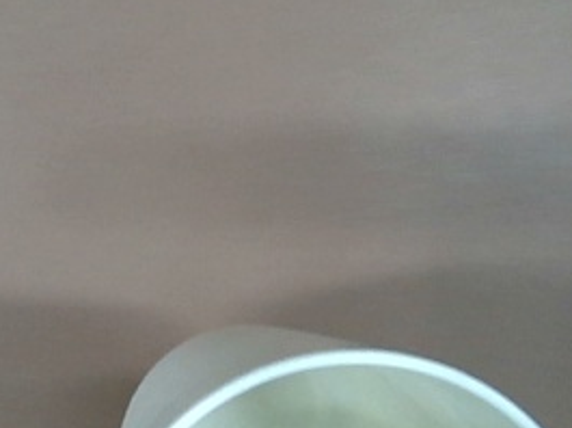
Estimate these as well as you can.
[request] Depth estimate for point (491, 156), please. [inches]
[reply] 10.2
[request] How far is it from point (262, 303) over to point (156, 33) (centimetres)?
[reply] 8.4
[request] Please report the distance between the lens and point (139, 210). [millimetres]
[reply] 238
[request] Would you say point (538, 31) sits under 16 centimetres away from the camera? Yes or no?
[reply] No.
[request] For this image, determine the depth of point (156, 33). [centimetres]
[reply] 23.6
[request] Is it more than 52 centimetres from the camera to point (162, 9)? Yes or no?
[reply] No.
